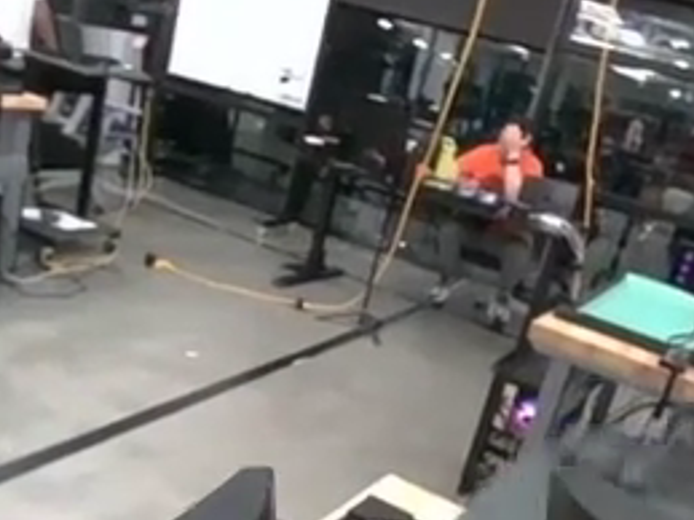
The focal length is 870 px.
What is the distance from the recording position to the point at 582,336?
7.001 feet

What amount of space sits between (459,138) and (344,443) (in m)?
2.483

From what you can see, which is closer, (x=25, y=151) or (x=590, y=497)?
(x=590, y=497)

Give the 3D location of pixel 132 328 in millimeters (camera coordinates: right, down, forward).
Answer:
(-926, 300, 3722)

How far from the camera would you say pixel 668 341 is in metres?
2.192

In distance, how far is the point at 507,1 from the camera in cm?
516.7

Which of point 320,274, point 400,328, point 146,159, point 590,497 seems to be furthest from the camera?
point 146,159

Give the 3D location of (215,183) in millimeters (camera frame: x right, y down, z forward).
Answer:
(-931, -524, 6226)

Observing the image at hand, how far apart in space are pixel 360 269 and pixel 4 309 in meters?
2.441

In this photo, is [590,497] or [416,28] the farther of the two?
[416,28]

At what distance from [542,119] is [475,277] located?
98.0 centimetres

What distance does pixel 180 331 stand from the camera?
12.568 feet

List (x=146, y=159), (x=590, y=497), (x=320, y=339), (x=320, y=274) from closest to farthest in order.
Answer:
(x=590, y=497), (x=320, y=339), (x=320, y=274), (x=146, y=159)

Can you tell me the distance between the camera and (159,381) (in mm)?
3243

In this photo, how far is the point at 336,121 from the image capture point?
4673 mm

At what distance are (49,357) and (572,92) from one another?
328.7cm

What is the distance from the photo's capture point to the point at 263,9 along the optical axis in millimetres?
5701

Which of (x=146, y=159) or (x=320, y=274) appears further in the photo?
(x=146, y=159)

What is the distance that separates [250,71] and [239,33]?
25.0 cm

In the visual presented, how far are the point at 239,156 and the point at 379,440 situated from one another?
3.344 metres

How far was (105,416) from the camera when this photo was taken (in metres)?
2.870

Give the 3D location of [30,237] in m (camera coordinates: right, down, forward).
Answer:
(-1.556, -0.105, 4.273)

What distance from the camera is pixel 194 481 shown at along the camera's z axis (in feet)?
8.596
